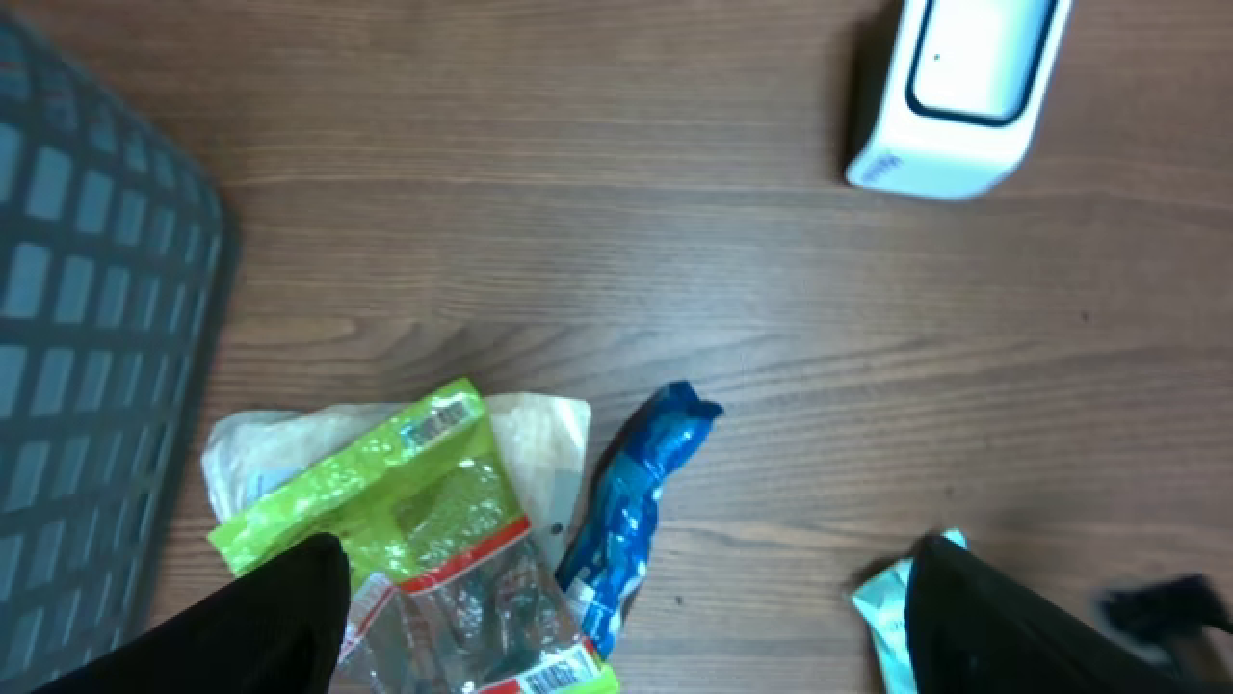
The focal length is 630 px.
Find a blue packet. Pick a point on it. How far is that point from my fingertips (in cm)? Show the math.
Where the fingertips would meet: at (612, 570), depth ≈ 9.5 cm
Blue packet: at (602, 575), depth ≈ 35.0 cm
Ahead = object depth − fingertip depth = 35.0 − 9.5 = 25.5 cm
Right of the fingertips ≈ -0.8 cm
Down from the fingertips ≈ 9.3 cm
Straight-line distance = √(ahead² + right² + down²) = √(25.5² + (-0.8)² + 9.3²) = 27.2 cm
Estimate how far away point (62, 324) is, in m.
0.241
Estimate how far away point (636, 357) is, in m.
0.399
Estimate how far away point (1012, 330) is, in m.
0.414
